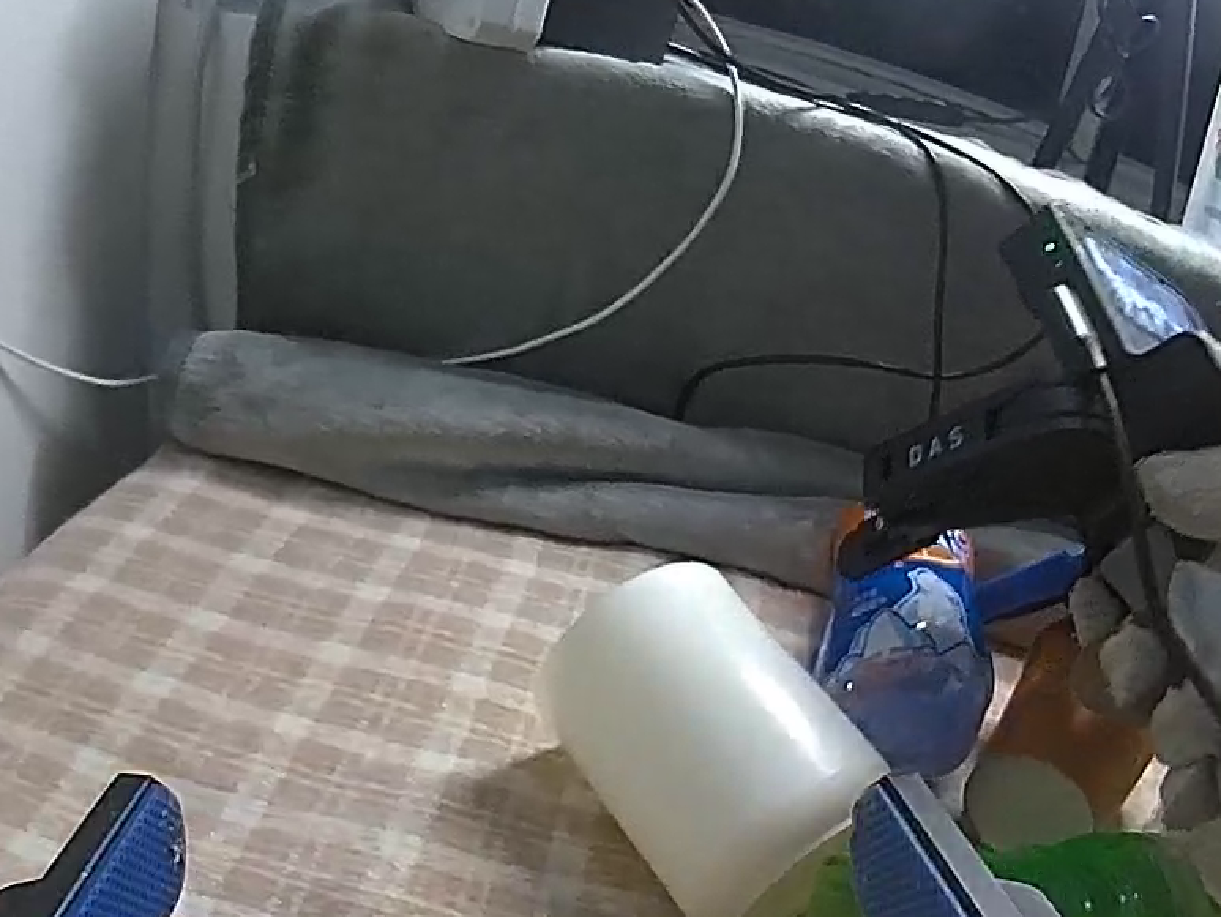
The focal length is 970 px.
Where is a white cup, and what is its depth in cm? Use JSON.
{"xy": [715, 752], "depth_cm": 24.9}
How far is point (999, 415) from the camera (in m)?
0.25
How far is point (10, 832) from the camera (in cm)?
24.6
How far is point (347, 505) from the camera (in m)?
0.42
